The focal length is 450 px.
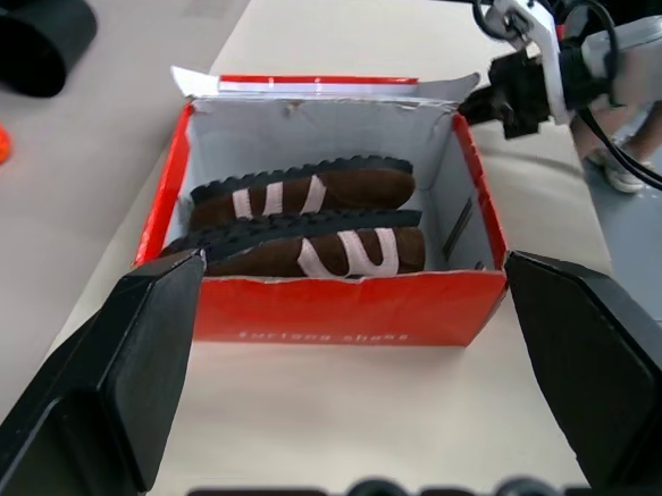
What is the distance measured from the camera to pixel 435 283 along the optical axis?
22.7 centimetres

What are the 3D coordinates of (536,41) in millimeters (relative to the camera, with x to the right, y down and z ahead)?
(150, -151, 324)

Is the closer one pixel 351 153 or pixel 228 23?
pixel 351 153

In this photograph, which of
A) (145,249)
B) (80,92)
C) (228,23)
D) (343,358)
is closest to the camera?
(145,249)

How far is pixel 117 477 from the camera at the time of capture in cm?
6.6

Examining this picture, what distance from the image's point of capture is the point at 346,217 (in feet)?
0.859

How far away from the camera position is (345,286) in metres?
0.223

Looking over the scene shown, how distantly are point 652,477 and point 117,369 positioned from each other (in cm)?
7.5

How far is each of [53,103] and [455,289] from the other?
418 mm

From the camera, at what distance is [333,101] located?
1.015 feet

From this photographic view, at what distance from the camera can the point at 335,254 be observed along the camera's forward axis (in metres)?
0.242

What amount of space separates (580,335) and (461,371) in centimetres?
21.5

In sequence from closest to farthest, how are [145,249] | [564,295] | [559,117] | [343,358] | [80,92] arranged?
[564,295] → [145,249] → [343,358] → [559,117] → [80,92]

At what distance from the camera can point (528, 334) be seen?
9.4 cm

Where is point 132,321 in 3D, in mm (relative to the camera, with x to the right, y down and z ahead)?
(-30, 11, 66)

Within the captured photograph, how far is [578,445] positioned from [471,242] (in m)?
0.216

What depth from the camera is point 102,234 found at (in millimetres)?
328

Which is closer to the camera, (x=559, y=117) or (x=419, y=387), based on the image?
(x=419, y=387)

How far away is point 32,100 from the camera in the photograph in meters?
0.423

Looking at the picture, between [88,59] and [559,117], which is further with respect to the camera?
[88,59]

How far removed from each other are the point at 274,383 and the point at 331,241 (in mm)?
94

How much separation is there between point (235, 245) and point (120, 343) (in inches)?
6.86

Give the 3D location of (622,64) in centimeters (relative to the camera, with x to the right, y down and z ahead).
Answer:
(21.1, -13.3, 32.2)
